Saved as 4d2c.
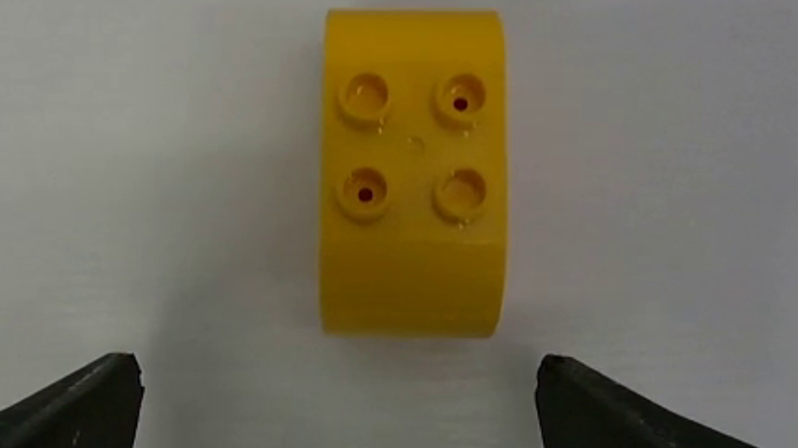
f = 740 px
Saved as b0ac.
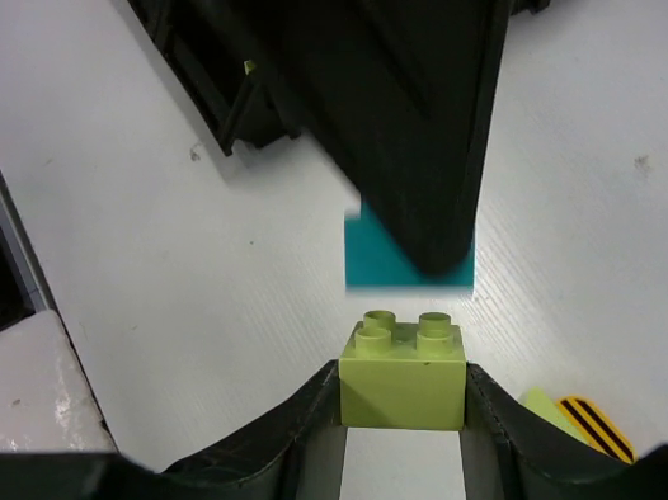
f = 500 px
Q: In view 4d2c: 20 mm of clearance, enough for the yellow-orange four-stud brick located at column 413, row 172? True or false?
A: false
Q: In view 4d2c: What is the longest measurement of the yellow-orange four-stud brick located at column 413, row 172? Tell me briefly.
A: I'd put the yellow-orange four-stud brick located at column 413, row 172 at 59 mm.
